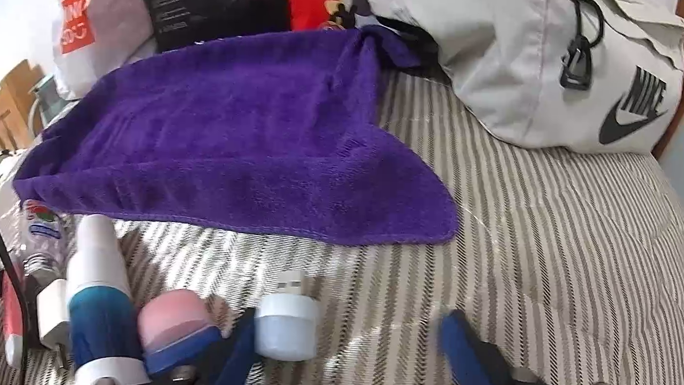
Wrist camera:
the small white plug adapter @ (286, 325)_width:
2.4 centimetres
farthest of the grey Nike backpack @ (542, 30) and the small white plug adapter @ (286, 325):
the grey Nike backpack
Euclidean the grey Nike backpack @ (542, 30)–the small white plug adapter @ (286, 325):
20.5 centimetres
